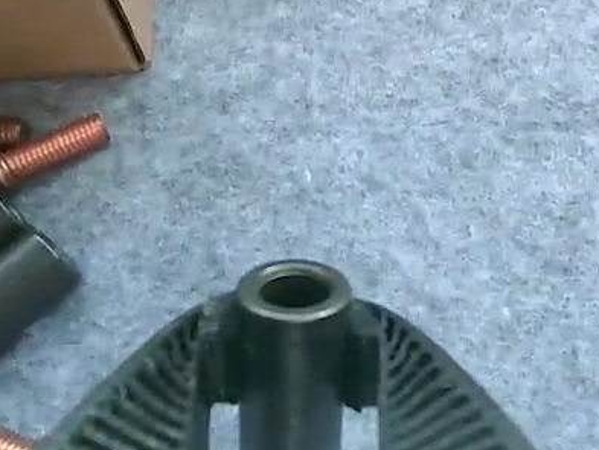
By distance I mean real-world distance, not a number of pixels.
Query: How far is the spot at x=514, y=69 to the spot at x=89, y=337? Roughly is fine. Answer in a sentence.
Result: My estimate is 14 cm.
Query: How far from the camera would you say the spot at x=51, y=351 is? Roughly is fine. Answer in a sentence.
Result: The camera is 19 cm from the spot at x=51, y=351.
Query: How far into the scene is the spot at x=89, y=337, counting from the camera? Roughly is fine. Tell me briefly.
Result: 19 cm, roughly.
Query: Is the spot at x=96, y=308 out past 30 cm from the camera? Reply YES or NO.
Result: NO.
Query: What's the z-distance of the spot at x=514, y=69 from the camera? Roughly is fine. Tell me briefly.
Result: Roughly 20 cm from the viewpoint.
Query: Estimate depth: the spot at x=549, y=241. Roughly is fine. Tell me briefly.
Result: Roughly 18 cm from the viewpoint.
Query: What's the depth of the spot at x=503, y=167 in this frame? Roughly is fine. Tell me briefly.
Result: About 19 cm from the camera.
